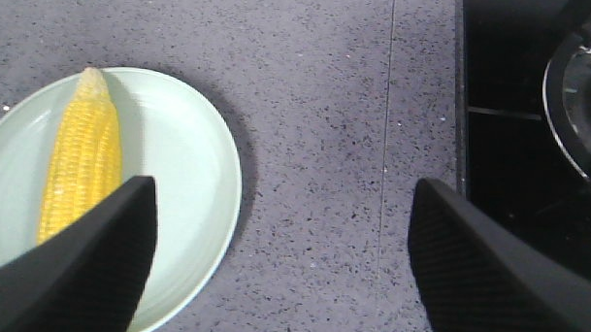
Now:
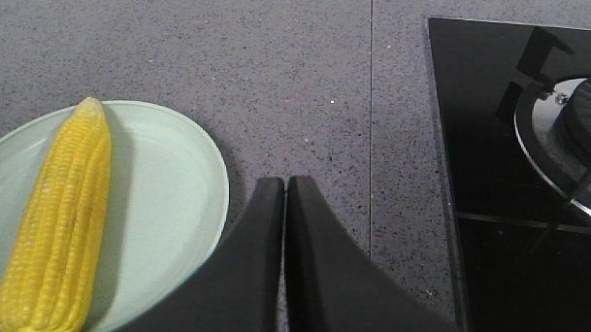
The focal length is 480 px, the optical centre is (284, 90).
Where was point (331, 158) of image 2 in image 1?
[345, 127]
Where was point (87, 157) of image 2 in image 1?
[95, 149]
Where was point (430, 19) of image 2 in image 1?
out of view
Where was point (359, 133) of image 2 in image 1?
[376, 96]
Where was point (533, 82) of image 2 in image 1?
[572, 34]
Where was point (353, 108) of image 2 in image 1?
[371, 64]
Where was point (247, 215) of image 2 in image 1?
on the gripper
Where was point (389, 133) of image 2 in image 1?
[408, 96]
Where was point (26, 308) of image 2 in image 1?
hidden
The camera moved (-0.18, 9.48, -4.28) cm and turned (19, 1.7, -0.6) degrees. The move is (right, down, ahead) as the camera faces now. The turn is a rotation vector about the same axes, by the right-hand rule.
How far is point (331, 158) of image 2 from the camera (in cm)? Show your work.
In image 1: (345, 127)
Lens distortion: small
Without the rotation = (345, 127) rotated by (-19, -1.7, 0.6) degrees = (334, 298)
Parallax in y = 298 - 158 = 140 px
Pixels from centre = 298 - 90 = 208 px
Depth = (focal length * move down - pixels from centre * move ahead) / parallax = (480 * 9.48 - 208 * (-4.28)) / 140 = (4550.4 - (-890.24)) / 140 = 5440.64 / 140 = 38.9 cm
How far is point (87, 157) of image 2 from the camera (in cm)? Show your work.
In image 1: (95, 149)
Lens distortion: small
Without the rotation = (95, 149) rotated by (-19, -1.7, 0.6) degrees = (56, 324)
Parallax in y = 324 - 157 = 167 px
Pixels from centre = 324 - 90 = 234 px
Depth = (focal length * move down - pixels from centre * move ahead) / parallax = (480 * 9.48 - 234 * (-4.28)) / 167 = (4550.4 - (-1001.52)) / 167 = 5551.92 / 167 = 33.2 cm
